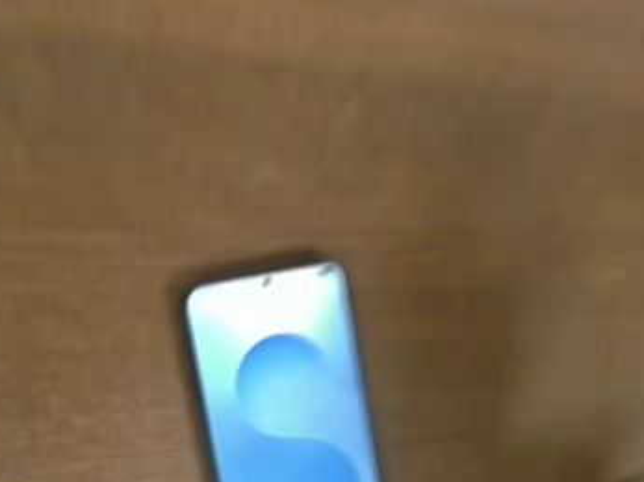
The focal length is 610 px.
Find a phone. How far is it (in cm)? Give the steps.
Position in the image: (271, 327)
Edge pixels: (213, 464), (372, 436)
Size in pixels = √((372 - 213)² + (464 - 436)²) = 161 px
True size ≈ 7.4 cm
Distance = focal length × true size / size in pixels = 610 × 7.4 / 161 = 28.0 cm
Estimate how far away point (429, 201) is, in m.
0.30
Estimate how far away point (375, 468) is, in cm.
28.8
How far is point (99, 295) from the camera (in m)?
0.25
